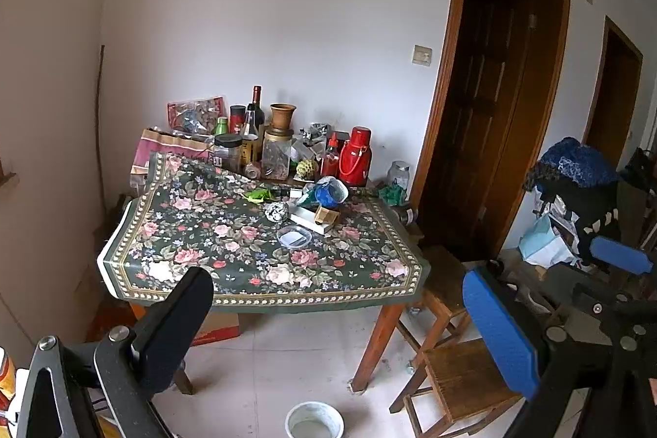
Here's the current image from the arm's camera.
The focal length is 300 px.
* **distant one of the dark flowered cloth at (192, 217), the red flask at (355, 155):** red flask
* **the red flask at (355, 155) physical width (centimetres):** 10
